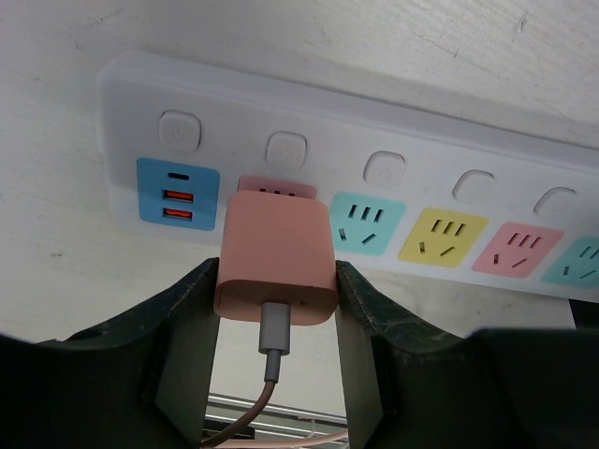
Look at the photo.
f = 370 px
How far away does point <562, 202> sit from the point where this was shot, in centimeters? About 16.6 cm
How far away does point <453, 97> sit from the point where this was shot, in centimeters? About 16.5 cm
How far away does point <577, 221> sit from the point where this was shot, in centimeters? About 17.3 cm
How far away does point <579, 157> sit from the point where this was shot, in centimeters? About 16.1 cm
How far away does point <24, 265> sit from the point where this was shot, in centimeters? About 22.8 cm
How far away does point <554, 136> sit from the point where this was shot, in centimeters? About 17.7 cm
